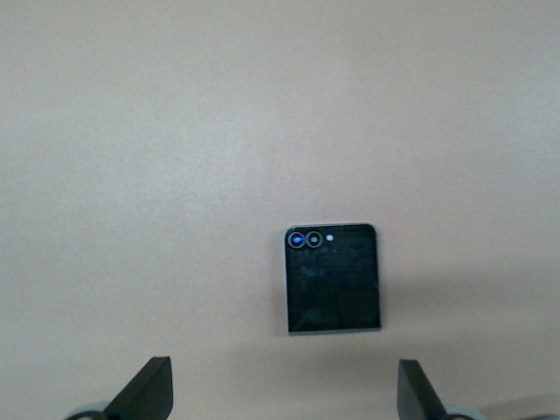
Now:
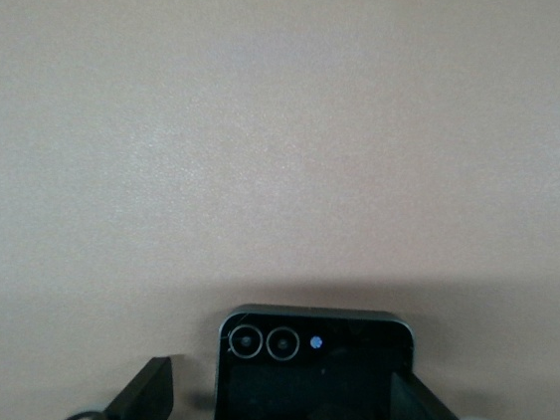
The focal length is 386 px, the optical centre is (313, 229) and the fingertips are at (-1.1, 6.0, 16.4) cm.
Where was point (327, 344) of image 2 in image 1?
[335, 238]
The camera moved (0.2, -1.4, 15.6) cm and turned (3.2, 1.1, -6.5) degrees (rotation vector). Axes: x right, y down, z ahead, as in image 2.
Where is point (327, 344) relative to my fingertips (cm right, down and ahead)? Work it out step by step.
Match in image 1: (335, 238)
Lens distortion: small
Corrected for the turn = (335, 238) rotated by (-3.2, -1.1, 6.5) degrees = (325, 262)
Parallax in y = 262 - 344 = -82 px
Pixels from centre = 262 - 229 = 33 px
Depth = (focal length * move down - pixels from centre * move ahead) / parallax = (386 * (-1.4) - 33 * 15.6) / (-82) = (-540.4 - 514.8) / (-82) = -1055.2 / (-82) = 12.9 cm
Right of the camera = (x - centre x) * depth / focal length = (327 - 313) * 12.9 / 386 = 0.5 cm
Down from the camera = (y - centre y) * depth / focal length = (344 - 229) * 12.9 / 386 = 3.8 cm
Offset = (right, down, depth) - fingertips = (0.5, 3.8, 12.9) - (-1.1, 6.0, 16.4) = (1.6, -2.2, -3.5) cm
Between the fingers? no
